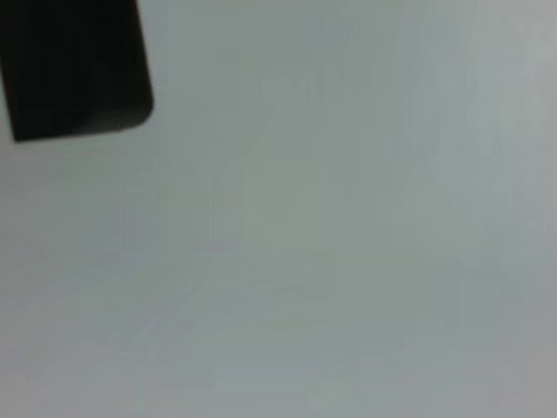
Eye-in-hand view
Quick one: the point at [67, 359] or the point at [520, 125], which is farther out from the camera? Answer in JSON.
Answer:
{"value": "point at [520, 125]"}
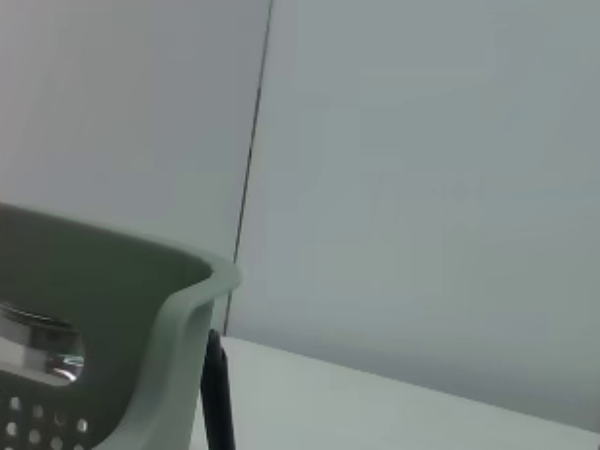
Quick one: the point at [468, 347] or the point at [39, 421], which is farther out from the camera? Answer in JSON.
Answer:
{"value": "point at [468, 347]"}
